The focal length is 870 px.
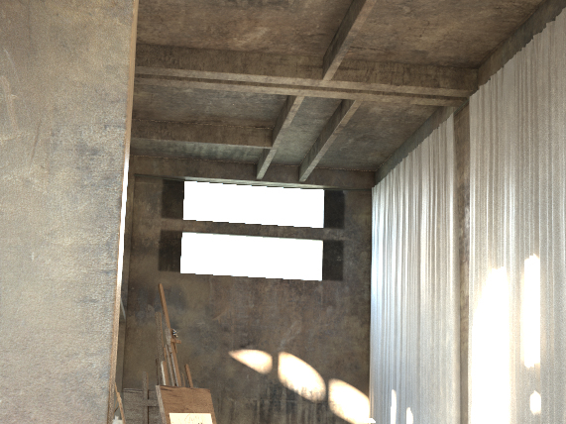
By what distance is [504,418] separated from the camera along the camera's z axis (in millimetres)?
17301

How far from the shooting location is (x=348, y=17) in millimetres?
17793

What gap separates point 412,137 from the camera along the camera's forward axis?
2559 cm

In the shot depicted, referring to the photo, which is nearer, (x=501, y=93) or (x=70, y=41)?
(x=70, y=41)

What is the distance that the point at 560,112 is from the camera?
16055mm

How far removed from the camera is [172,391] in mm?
4529

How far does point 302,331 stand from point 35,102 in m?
24.3

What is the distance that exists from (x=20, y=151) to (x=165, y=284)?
2378cm

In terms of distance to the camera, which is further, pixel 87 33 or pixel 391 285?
pixel 391 285

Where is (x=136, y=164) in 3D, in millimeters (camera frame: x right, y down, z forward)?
(-4812, -1537, 28430)

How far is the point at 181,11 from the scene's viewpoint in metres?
18.1

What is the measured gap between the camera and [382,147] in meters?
26.9

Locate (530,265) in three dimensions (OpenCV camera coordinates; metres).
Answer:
(4.60, 1.03, 16.64)

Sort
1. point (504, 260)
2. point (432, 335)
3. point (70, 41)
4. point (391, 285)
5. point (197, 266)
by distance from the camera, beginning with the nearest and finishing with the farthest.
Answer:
point (70, 41)
point (504, 260)
point (432, 335)
point (391, 285)
point (197, 266)

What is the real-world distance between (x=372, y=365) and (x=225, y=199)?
32020 mm

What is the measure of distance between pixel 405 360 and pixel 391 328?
1.86m

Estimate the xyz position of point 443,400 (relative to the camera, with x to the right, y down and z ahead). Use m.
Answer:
(3.79, 4.48, 20.70)

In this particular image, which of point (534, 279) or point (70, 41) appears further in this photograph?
point (534, 279)

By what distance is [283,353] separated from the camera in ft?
92.5

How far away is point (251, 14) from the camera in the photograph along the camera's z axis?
715 inches

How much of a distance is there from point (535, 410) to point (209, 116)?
12529mm

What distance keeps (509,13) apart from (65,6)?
576 inches

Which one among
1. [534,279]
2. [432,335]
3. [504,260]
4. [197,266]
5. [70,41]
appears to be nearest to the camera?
[70,41]
